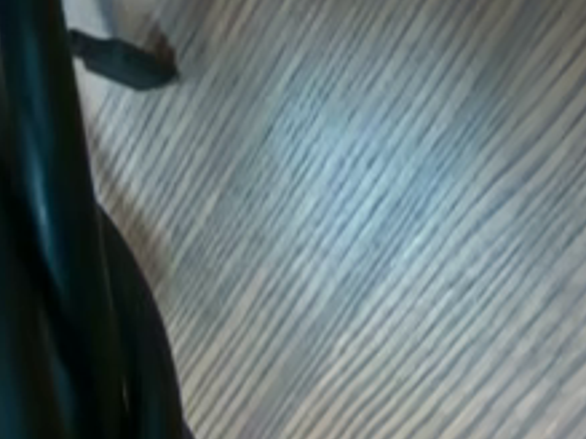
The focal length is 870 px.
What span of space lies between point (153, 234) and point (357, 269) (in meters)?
0.06

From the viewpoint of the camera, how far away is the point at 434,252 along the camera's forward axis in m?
0.25

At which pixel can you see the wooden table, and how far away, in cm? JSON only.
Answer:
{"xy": [563, 204], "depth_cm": 24.0}

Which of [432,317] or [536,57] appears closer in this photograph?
[536,57]

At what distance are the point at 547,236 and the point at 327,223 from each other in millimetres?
56

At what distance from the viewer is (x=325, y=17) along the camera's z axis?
22.3 centimetres

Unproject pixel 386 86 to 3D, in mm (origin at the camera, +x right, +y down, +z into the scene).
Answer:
(23, -34, 230)

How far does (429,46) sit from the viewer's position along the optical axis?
0.740 feet

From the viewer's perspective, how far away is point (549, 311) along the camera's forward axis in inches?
9.89

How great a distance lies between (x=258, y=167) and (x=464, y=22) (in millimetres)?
64

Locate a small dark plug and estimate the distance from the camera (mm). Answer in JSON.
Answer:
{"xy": [135, 65], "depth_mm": 230}

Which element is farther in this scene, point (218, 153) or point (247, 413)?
point (247, 413)

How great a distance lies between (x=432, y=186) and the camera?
239 mm

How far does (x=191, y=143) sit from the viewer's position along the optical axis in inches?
9.34

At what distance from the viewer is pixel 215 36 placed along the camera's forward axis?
226 millimetres

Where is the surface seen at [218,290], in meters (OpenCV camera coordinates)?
(-0.022, 0.020, 0.253)

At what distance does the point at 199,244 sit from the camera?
24.9cm
